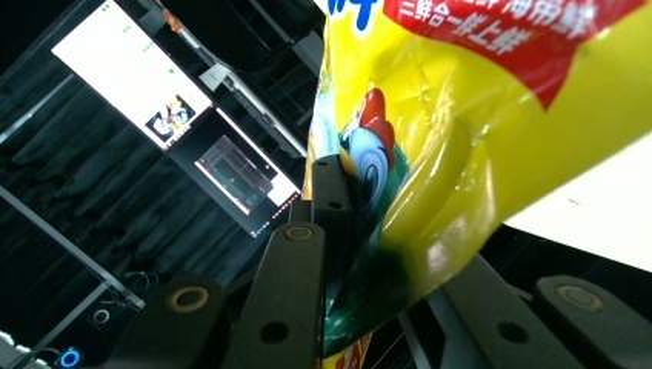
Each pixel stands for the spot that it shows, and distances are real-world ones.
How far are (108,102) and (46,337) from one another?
155.8 cm

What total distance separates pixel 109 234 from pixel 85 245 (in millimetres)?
169

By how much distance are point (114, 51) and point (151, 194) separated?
885 millimetres

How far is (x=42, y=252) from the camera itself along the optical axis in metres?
2.102

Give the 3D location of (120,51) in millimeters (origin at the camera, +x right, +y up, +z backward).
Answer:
(-1029, 667, -1660)

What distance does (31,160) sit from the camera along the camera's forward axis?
2.072 m

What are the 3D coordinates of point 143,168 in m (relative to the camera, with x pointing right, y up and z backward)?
(-1.166, 0.104, -2.127)

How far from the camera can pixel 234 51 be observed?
1.204 metres

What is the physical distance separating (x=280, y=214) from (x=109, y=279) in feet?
4.098

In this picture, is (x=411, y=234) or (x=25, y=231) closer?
(x=411, y=234)

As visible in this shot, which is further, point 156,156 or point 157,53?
point 156,156

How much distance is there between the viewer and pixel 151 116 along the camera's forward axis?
67.75 inches

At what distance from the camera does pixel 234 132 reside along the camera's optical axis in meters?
1.799

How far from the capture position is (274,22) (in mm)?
1322

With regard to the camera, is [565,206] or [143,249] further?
[143,249]

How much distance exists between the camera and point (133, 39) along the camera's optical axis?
1.657 meters

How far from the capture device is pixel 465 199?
0.058 m

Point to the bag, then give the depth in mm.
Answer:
(462, 131), 59 mm
